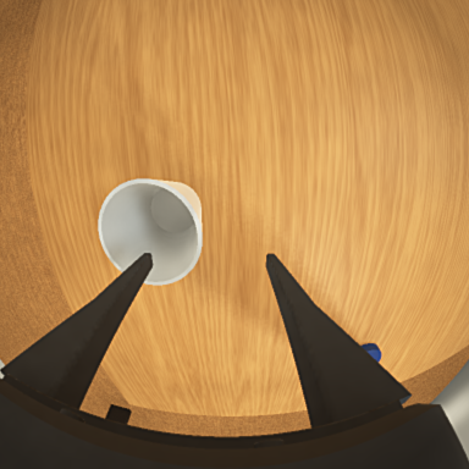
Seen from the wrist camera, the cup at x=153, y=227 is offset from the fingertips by 6.4 centimetres to the left.
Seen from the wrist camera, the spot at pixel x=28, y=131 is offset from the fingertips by 26.2 centimetres to the left.
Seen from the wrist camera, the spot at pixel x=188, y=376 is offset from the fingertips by 5.0 centimetres to the left.
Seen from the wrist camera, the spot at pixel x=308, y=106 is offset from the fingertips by 9.3 centimetres to the right.
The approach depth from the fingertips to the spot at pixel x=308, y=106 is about 10.1 centimetres.
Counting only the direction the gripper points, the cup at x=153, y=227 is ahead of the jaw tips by 9.2 centimetres.
